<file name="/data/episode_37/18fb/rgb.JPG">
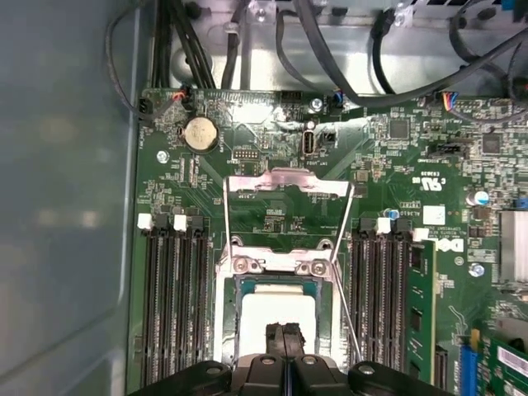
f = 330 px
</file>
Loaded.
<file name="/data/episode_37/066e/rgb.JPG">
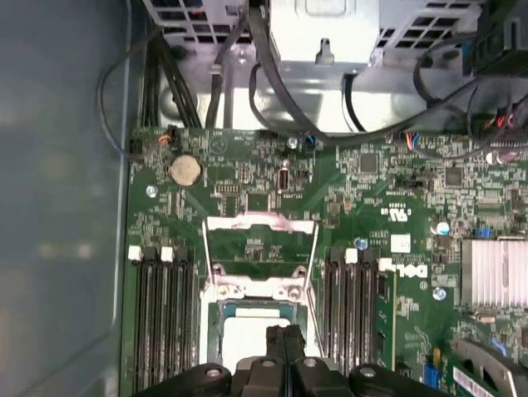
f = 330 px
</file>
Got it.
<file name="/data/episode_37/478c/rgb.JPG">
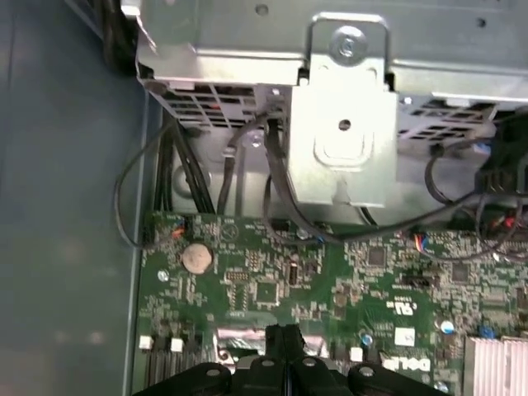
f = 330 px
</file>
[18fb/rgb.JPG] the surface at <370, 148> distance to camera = 20.3 centimetres.
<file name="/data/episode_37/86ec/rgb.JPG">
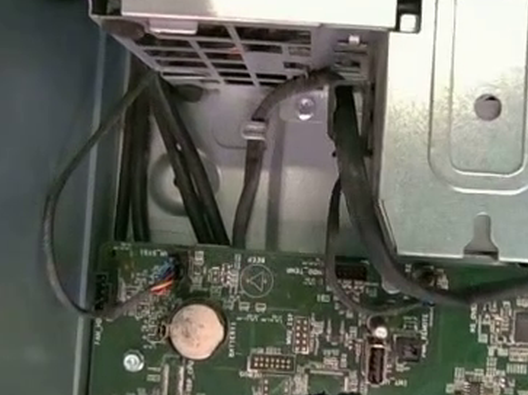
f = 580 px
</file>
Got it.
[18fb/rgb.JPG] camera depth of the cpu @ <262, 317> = 19.0 centimetres.
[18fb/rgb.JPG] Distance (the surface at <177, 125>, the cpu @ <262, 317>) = 12.8 centimetres.
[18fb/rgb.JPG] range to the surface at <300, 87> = 21.7 centimetres.
